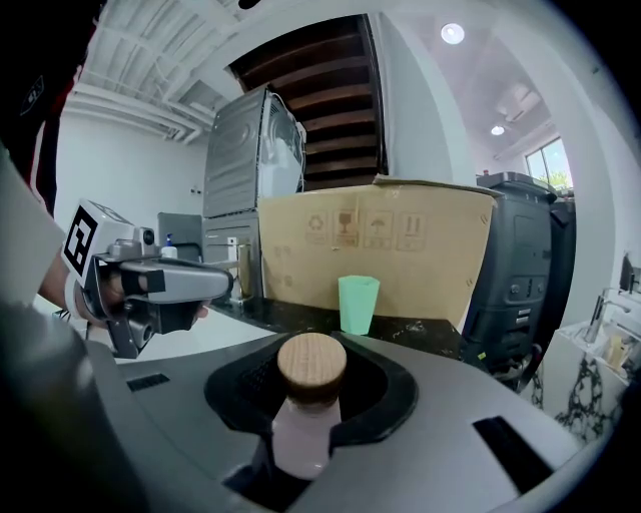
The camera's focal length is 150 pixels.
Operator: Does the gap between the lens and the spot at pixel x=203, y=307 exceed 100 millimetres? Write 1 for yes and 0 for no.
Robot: 1
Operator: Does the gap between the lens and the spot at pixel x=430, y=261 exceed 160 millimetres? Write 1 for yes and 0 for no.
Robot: 1
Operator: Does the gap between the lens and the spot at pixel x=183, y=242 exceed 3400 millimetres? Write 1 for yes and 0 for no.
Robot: 0
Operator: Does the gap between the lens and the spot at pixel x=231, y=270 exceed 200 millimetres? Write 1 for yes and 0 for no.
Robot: 1
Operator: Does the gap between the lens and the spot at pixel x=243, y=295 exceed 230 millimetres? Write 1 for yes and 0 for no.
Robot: 1
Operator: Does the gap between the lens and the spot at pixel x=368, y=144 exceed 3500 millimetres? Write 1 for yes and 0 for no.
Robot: 0
